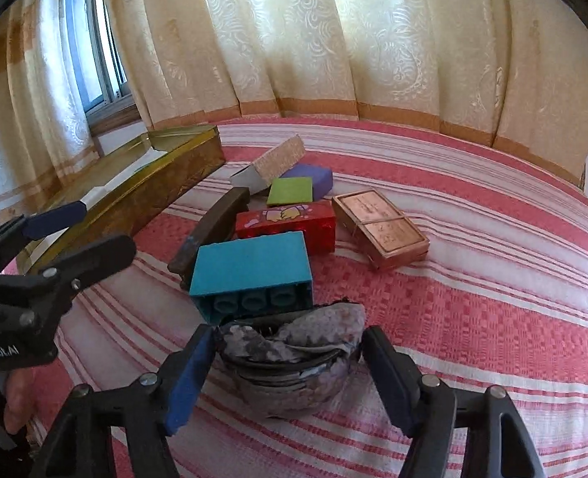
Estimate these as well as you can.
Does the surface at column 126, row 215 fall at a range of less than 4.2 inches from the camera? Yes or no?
no
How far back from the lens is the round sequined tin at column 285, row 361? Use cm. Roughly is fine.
approximately 9 centimetres
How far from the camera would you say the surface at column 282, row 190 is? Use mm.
approximately 184 millimetres
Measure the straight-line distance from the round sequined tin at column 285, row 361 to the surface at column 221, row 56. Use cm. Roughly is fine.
approximately 55 centimetres
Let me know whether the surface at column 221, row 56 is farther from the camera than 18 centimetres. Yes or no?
yes
